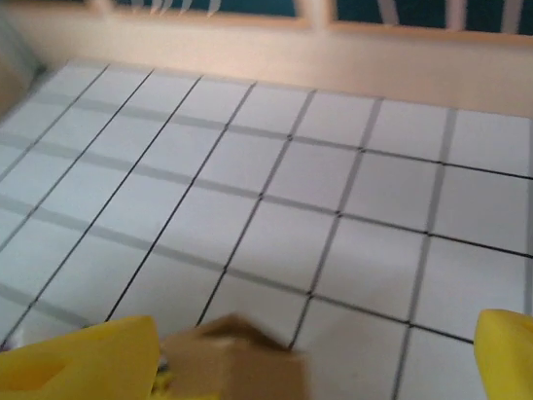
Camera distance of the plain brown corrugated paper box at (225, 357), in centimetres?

Around 19.0 cm

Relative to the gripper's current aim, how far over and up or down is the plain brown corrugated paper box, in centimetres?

Left: 4.3 cm / down: 8.6 cm

